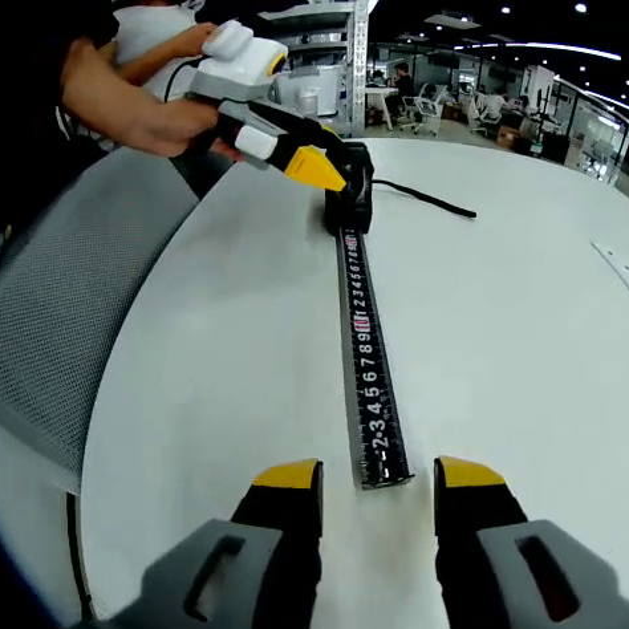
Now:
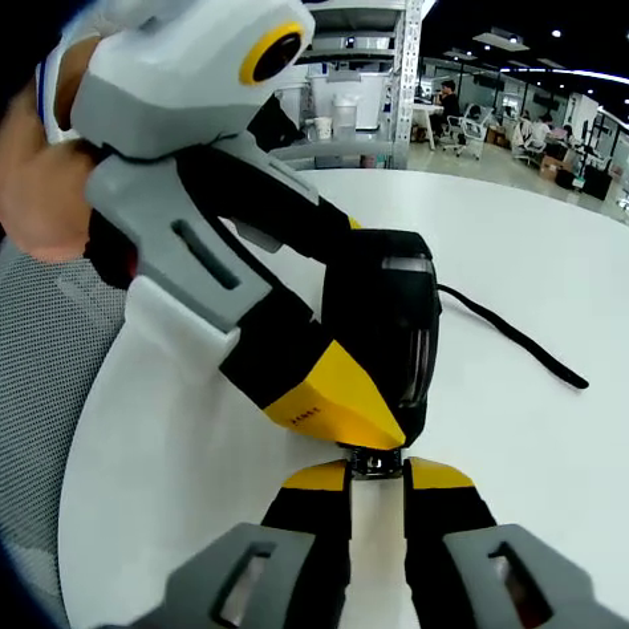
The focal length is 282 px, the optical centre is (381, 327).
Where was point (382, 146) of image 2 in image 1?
[342, 127]
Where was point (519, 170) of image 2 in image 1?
[476, 141]
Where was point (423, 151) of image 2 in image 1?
[382, 132]
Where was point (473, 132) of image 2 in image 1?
[428, 109]
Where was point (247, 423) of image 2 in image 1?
[279, 241]
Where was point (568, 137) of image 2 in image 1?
[524, 106]
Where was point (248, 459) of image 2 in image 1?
[282, 252]
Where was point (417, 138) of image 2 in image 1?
[374, 121]
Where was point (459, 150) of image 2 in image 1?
[416, 128]
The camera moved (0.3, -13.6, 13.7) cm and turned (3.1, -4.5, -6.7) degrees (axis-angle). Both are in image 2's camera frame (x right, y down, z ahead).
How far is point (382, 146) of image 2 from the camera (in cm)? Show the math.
Match in image 1: (342, 127)
Lens distortion: too large to triangulate
Depth by eye: about 80.6 cm
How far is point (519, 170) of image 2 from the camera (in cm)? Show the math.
Match in image 1: (476, 141)
Lens distortion: too large to triangulate
Depth by eye: about 365.0 cm
